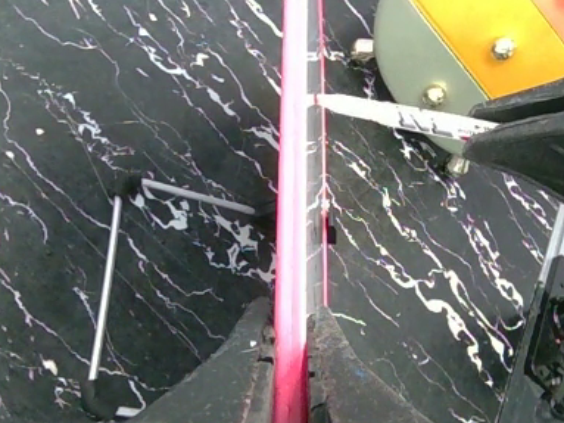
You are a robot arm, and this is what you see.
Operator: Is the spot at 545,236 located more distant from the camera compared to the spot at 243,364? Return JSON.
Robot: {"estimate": true}
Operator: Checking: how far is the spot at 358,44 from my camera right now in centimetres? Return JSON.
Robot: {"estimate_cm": 64.4}
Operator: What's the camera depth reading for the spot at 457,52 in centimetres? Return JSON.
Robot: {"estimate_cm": 57.9}
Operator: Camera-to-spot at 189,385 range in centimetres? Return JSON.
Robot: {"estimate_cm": 9.1}
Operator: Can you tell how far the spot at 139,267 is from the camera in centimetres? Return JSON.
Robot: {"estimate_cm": 39.7}
